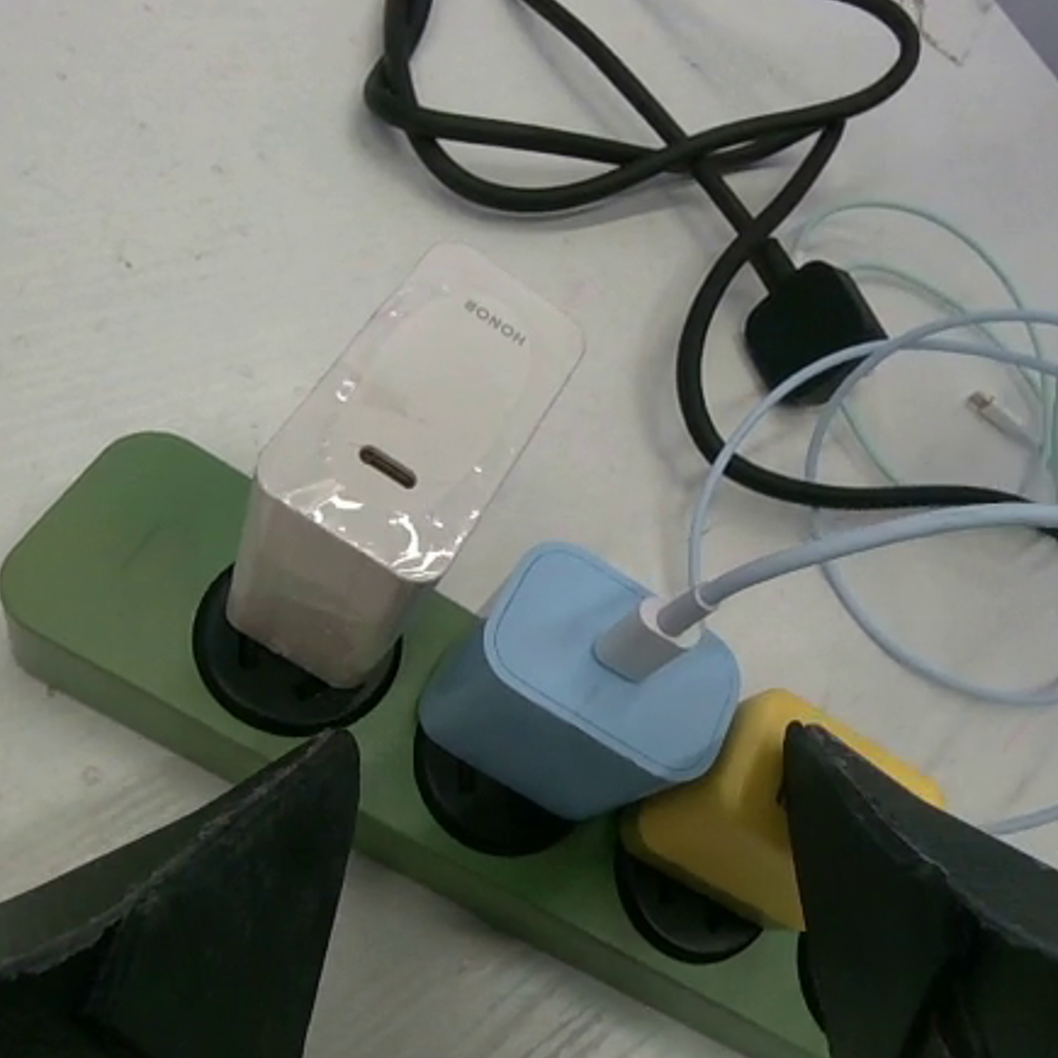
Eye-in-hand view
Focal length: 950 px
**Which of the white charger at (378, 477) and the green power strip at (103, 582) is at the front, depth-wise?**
the white charger

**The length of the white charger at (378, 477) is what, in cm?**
around 7.3 centimetres

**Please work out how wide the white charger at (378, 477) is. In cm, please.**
around 2.8 centimetres

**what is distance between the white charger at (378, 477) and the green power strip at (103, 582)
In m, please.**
around 0.069 metres

